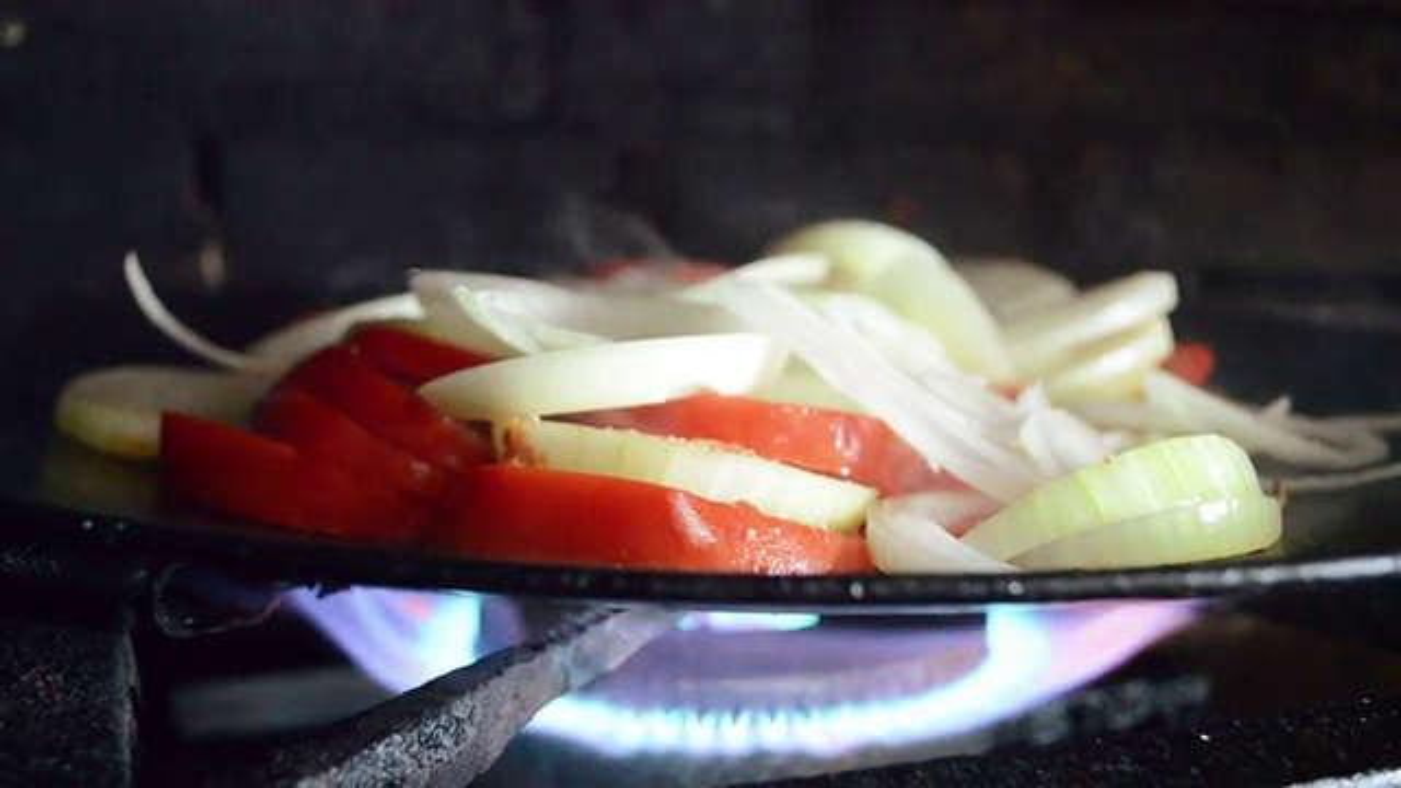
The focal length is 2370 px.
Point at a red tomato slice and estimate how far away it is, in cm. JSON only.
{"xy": [633, 526], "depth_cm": 34.1}
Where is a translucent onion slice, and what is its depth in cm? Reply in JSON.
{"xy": [688, 469], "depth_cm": 35.5}
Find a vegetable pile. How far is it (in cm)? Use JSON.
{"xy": [734, 419], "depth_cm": 37.6}
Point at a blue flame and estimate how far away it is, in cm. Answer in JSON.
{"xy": [832, 727], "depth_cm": 35.3}
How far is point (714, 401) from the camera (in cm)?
37.8
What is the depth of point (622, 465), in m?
0.358
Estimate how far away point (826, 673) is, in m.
0.371
